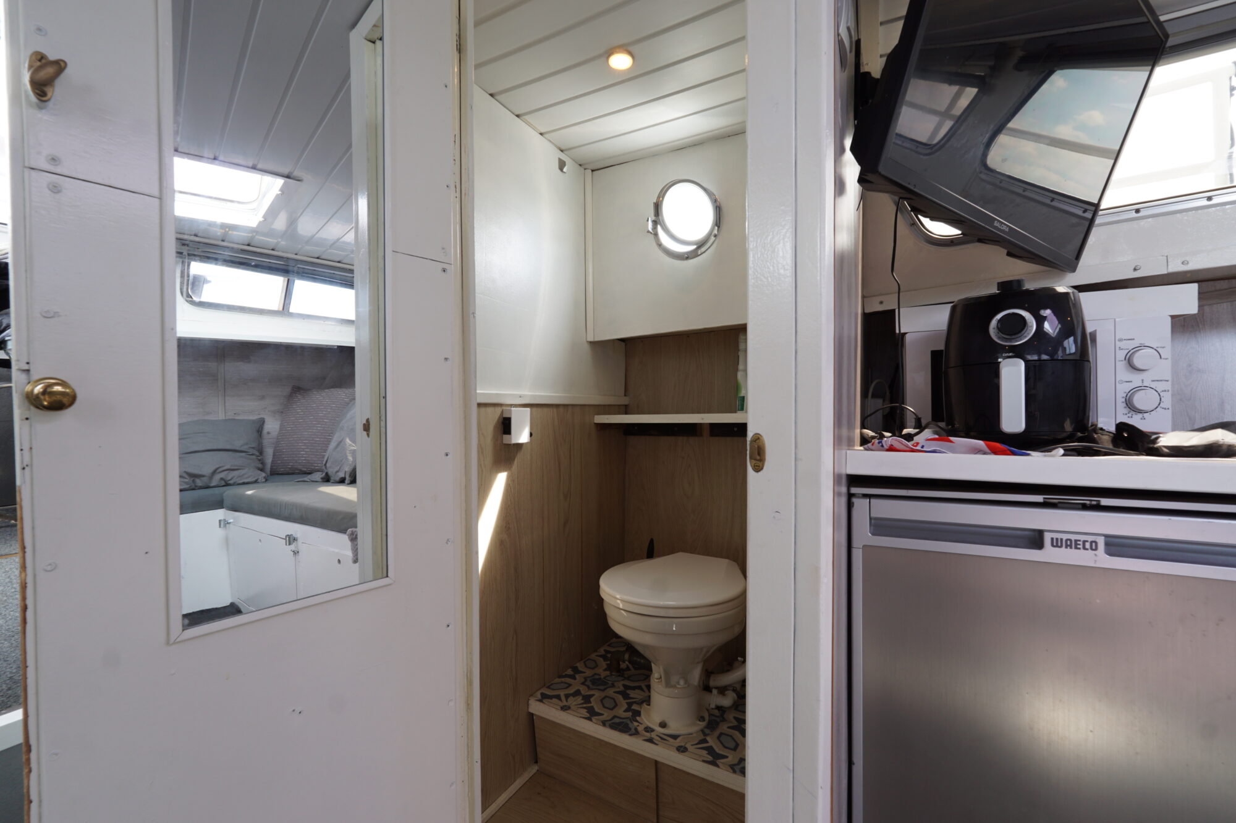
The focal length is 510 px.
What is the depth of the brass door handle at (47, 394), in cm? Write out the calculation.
Edge pixels: (24, 394), (76, 394)
Physical span ≈ 5.2 cm
Span in the image = 76 - 24 = 52 px
Distance from the camera = focal length * physical span / span in the image = 510 * 5.2 / 52 = 51.0 cm
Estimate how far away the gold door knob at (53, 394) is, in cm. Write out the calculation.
Edge pixels: (24, 394), (76, 394)
Physical span ≈ 5.2 cm
Span in the image = 76 - 24 = 52 px
Distance from the camera = focal length * physical span / span in the image = 510 * 5.2 / 52 = 51.0 cm
